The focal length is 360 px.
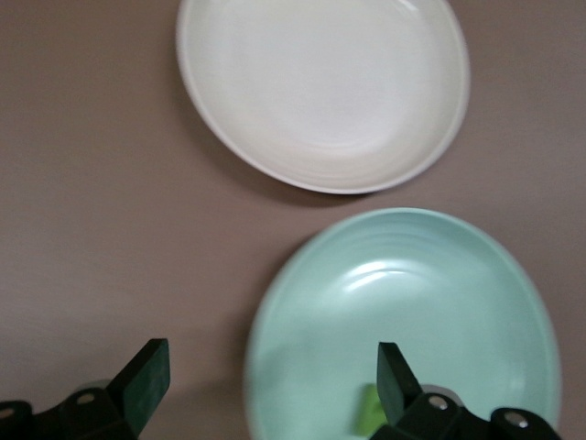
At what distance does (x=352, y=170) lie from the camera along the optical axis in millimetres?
243

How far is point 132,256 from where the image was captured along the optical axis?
0.22 meters

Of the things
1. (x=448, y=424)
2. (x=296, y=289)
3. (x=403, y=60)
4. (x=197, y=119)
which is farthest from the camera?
(x=403, y=60)

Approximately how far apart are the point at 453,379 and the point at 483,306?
0.05 metres

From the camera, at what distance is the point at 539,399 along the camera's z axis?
0.23 m

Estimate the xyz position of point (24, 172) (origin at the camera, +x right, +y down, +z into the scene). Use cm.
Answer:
(-16.4, -3.1, 21.2)

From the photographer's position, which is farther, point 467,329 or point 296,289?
point 467,329

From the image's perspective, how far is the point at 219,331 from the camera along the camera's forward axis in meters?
0.22

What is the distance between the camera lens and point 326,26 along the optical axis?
263 millimetres

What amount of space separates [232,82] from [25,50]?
130 mm

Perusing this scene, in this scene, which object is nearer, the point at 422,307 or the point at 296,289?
the point at 296,289

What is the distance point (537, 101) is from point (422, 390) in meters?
0.29

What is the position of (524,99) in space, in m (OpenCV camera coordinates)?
(0.190, -0.104, 0.293)

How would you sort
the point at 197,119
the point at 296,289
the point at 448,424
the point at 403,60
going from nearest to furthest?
the point at 448,424 < the point at 296,289 < the point at 197,119 < the point at 403,60

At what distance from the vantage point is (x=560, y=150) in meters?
0.29

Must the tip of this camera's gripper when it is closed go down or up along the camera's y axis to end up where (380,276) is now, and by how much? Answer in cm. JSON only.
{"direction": "up", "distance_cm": 2.7}

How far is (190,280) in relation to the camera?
0.22 metres

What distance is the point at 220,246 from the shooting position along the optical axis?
22.8 cm

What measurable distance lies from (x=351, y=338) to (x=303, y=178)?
0.11m

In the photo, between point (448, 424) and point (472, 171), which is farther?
point (472, 171)

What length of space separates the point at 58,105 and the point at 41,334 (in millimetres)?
139

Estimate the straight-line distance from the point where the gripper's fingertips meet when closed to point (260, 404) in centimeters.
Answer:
5.2

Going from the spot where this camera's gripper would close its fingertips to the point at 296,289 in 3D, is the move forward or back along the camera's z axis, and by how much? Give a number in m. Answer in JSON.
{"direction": "forward", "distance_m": 0.053}

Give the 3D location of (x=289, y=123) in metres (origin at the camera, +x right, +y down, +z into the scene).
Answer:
(-0.004, -0.070, 0.245)

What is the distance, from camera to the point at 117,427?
0.09 meters

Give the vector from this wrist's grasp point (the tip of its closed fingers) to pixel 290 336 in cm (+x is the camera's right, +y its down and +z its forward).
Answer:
(0.7, 0.7, 5.5)

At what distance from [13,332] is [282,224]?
0.548 feet
